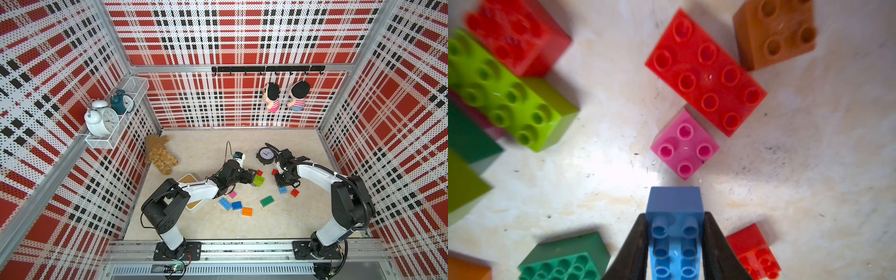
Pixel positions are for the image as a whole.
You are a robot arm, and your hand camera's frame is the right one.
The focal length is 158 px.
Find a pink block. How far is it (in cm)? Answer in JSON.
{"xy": [684, 147], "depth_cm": 9.6}
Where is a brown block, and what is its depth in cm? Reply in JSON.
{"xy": [775, 31], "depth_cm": 7.8}
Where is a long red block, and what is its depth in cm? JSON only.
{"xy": [705, 72], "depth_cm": 8.3}
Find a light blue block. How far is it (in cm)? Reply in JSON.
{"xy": [675, 203], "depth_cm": 8.8}
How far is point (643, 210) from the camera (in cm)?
13.4
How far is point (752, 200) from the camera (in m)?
0.130
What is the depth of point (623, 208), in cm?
13.4
